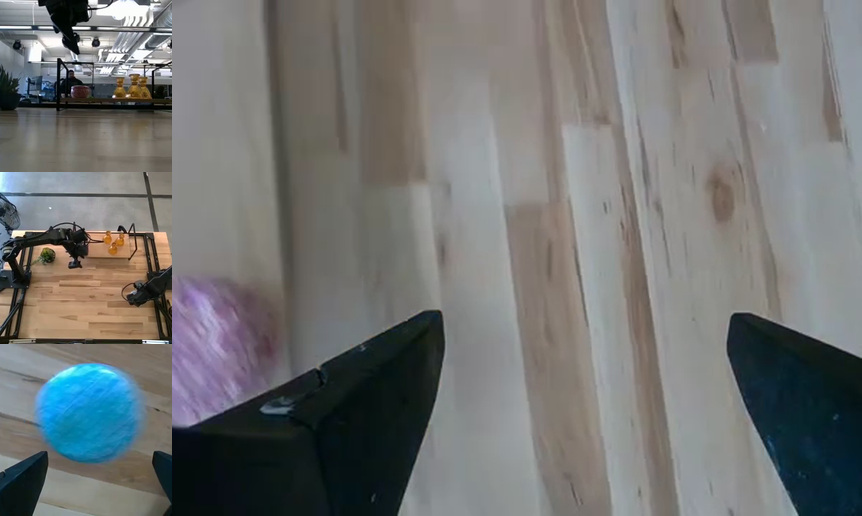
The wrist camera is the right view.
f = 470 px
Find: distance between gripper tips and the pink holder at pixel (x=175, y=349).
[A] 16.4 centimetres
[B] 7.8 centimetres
[A] 16.4 centimetres
